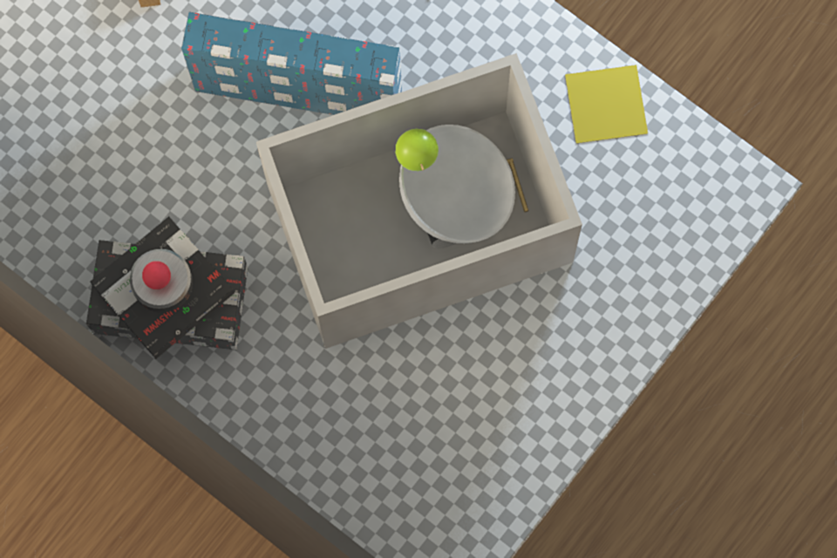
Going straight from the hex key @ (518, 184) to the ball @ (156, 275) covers 0.6 m.
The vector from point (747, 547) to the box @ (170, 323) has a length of 1.2 m.
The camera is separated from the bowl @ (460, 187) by 3.4 m.
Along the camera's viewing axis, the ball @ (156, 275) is 3.2 m out.
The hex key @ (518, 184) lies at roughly 3.4 m from the camera.
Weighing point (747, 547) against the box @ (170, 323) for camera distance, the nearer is the box @ (170, 323).
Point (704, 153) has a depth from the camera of 3.4 m.
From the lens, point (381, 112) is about 3.2 m away.
